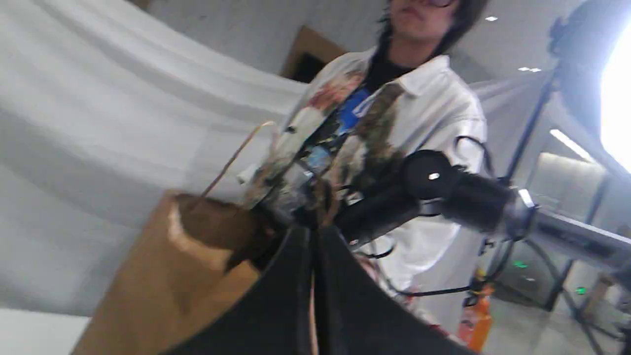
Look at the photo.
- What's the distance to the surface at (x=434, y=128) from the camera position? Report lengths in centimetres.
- 61.1 centimetres
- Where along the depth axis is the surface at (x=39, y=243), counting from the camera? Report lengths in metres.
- 0.808 metres
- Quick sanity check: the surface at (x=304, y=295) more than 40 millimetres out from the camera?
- Yes
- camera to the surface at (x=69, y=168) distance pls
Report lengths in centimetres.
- 81.5 centimetres
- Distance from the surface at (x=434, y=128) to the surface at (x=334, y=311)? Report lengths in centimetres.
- 56.3 centimetres
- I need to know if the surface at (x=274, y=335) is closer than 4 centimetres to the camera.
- No
